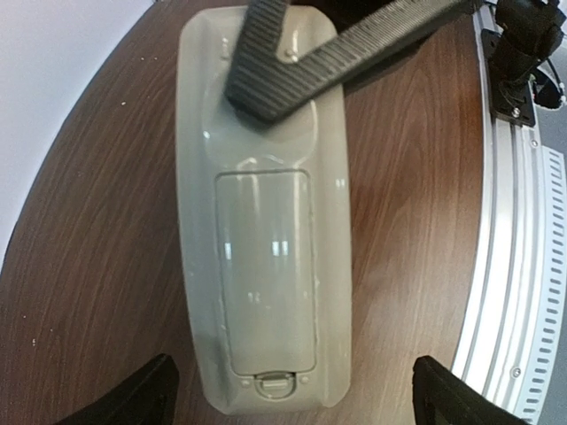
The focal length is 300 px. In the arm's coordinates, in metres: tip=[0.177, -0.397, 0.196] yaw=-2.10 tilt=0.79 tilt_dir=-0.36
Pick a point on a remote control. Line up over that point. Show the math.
Remote control: at (266, 266)
Spot straight below the gripper: (294, 375)
Error right in the picture ≈ -0.001 m
Error up in the picture ≈ 0.032 m
Picture right, in the arm's axes = (cos(yaw), sin(yaw)) = (cos(-2.10), sin(-2.10)) = (-0.505, -0.863)
Picture up, in the arm's axes = (-sin(yaw), cos(yaw)) = (0.863, -0.505)
Move = error right × picture right + error up × picture up = -0.001 × (-0.505, -0.863) + 0.032 × (0.863, -0.505) = (0.028, -0.015) m
Goal = tip + move = (0.177, -0.397) + (0.028, -0.015) = (0.205, -0.412) m
Length of the move = √(0.028² + (-0.015)²) = 0.032 m
Already lined up (within 0.02 m)? 0.032 ≥ 0.02, so no
